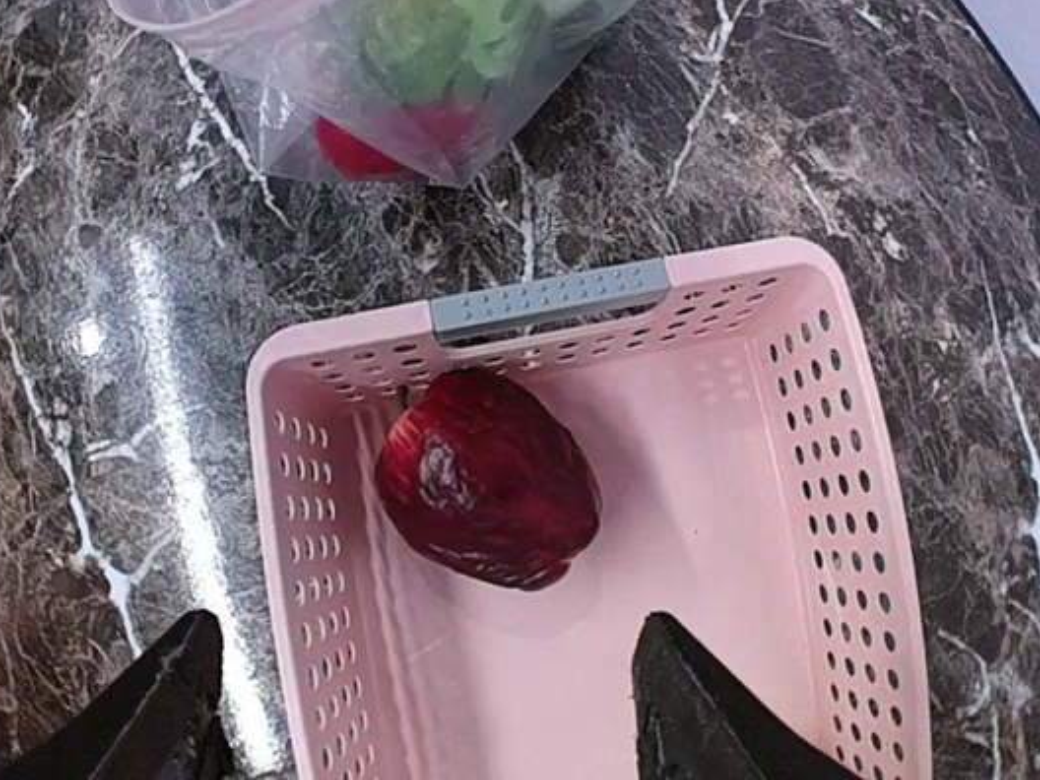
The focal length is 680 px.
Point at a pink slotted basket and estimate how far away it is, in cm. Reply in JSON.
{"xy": [723, 410], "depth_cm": 27.4}
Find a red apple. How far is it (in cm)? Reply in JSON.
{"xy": [487, 485], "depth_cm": 21.5}
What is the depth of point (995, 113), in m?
0.302
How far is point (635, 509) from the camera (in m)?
0.266
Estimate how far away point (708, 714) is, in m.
0.065
